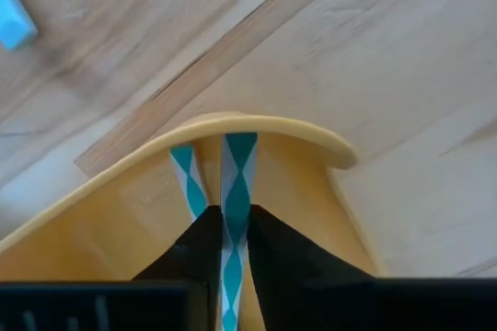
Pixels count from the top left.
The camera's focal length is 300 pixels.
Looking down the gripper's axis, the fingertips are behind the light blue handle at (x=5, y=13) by 1.3 inches.
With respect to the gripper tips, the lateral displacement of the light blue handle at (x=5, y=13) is 3.5 inches left.
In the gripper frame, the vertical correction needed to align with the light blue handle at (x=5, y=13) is 2.9 inches up.
